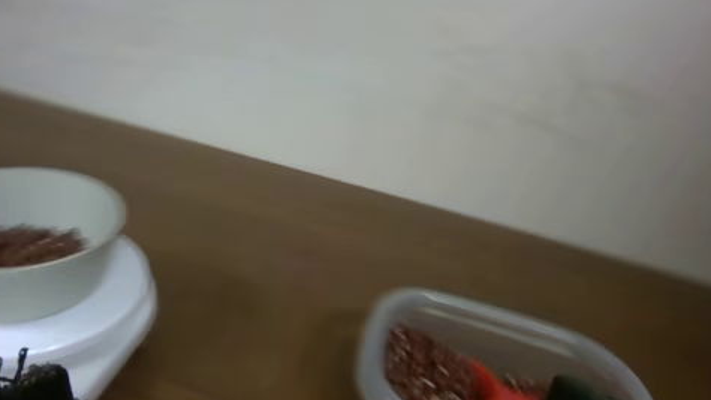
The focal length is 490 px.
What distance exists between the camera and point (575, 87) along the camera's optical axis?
558mm

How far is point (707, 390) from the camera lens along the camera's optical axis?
1.406ft

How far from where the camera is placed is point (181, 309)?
0.356 metres

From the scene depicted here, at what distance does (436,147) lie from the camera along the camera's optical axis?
60.7 cm

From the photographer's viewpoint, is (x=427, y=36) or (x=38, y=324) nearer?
(x=38, y=324)

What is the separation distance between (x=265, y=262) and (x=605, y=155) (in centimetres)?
40.9

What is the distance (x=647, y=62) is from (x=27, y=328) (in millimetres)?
605

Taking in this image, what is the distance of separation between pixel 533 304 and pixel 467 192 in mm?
183

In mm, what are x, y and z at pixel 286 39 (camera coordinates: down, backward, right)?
(-191, -581, -83)

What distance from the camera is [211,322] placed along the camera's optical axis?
0.351 m

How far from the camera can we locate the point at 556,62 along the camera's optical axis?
1.806ft

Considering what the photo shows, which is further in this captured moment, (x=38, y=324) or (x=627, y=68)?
(x=627, y=68)

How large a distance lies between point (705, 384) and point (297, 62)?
1.696 feet

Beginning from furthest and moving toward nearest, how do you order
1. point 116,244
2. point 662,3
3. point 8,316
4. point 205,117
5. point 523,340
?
point 205,117 → point 662,3 → point 116,244 → point 523,340 → point 8,316

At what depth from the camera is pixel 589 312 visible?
0.496 metres

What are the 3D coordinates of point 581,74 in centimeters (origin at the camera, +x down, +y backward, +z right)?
(-13.6, -55.2, 24.3)

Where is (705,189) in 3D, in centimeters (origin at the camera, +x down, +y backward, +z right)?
(-1.1, -58.1, 39.4)

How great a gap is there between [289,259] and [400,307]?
6.75 inches

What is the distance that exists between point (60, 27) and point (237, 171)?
0.310m

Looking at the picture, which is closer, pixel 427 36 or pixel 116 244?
pixel 116 244

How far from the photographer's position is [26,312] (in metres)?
0.250

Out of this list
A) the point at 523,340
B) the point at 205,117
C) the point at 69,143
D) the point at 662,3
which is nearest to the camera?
the point at 523,340

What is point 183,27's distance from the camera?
1.941 ft
